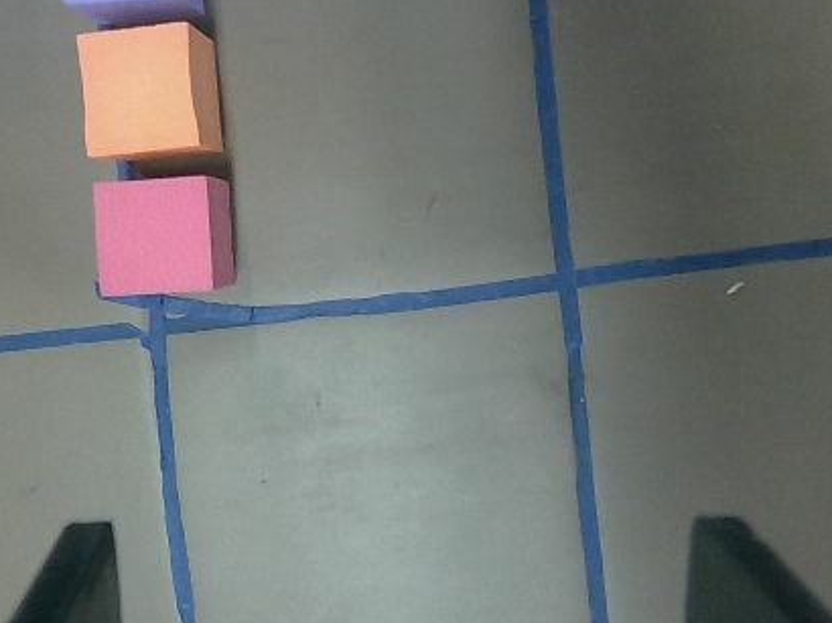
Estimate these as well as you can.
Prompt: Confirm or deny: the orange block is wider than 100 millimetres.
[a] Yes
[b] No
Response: [b] No

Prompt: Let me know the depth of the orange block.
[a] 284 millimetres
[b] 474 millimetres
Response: [b] 474 millimetres

